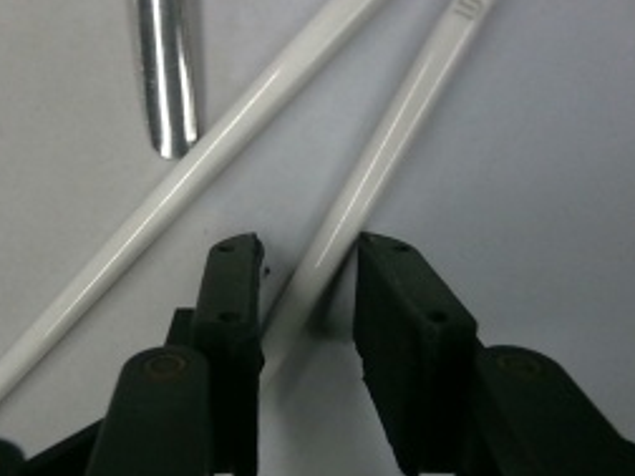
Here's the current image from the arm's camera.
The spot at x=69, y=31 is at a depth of 4.0 in.
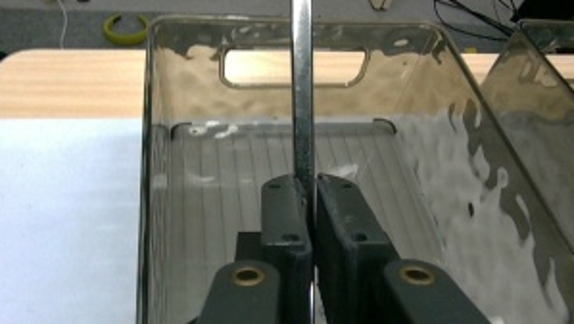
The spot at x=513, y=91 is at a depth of 9.9 in.
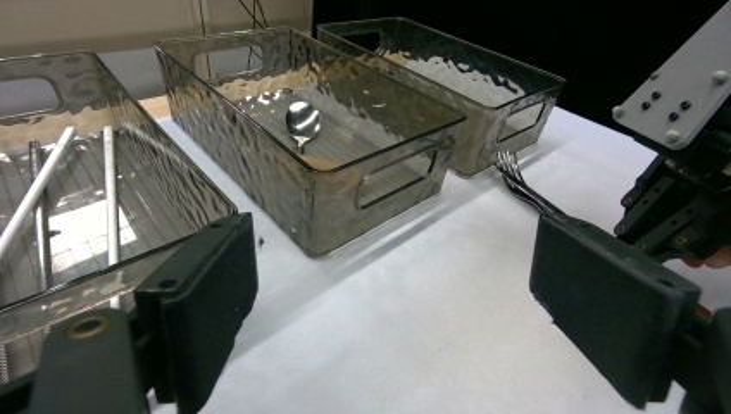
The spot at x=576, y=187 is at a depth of 15.1 in.
